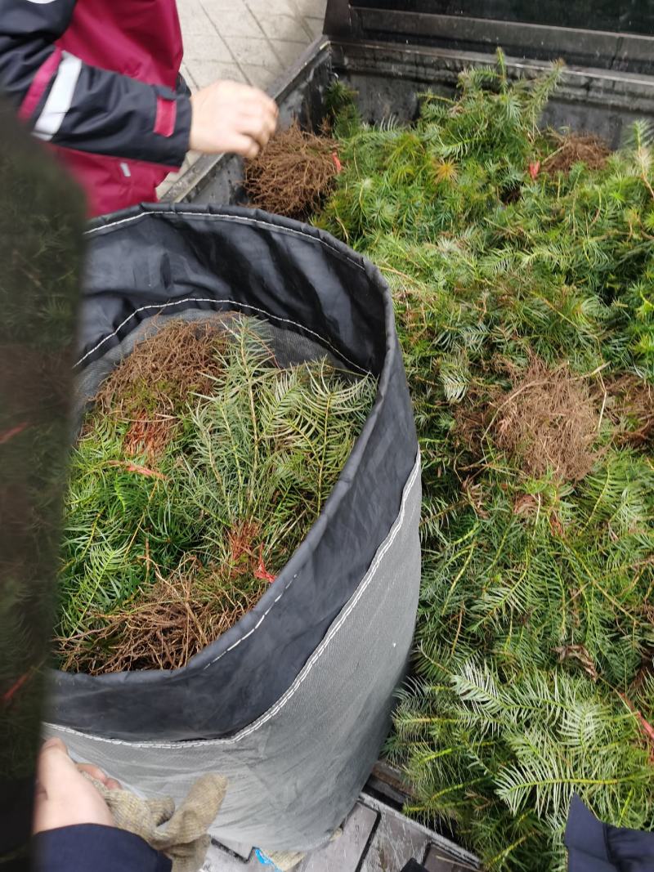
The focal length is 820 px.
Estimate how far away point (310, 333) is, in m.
1.074
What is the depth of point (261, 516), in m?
0.925
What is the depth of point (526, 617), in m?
1.042
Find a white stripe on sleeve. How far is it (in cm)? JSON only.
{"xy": [59, 96], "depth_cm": 102.4}
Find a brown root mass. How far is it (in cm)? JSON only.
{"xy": [163, 623], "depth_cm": 85.0}
